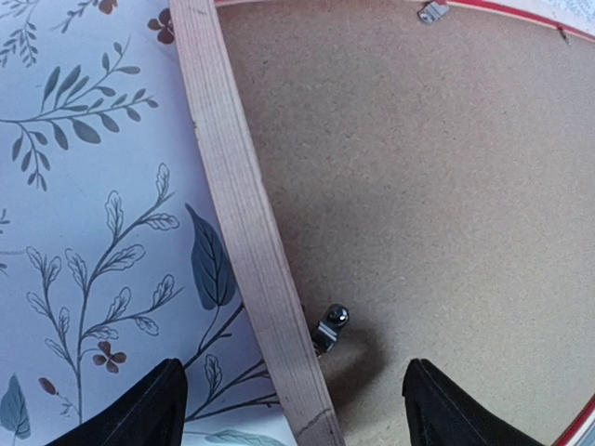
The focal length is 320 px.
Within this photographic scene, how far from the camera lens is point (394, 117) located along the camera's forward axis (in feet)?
0.358

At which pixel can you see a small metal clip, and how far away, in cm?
(327, 327), 10.0 cm

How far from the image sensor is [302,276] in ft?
0.331

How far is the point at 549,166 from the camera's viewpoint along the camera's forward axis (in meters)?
0.125

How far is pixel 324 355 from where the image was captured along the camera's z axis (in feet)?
0.331

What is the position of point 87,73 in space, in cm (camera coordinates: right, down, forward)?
(-7.6, -5.3, 9.1)

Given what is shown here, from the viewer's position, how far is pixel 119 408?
0.060 m

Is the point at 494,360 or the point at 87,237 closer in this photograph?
the point at 87,237

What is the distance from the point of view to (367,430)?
0.104 m

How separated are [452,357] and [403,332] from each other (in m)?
0.029

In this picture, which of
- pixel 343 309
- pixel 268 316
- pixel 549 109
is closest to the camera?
pixel 268 316

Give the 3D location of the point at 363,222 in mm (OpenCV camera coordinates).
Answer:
(23, 1, 106)

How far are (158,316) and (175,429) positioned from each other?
0.038 m

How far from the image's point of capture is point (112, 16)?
93 mm

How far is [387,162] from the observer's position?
0.354ft

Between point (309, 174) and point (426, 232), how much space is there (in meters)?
0.048

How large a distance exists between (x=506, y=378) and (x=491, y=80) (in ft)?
0.464

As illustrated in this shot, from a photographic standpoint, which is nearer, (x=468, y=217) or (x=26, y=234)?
(x=26, y=234)
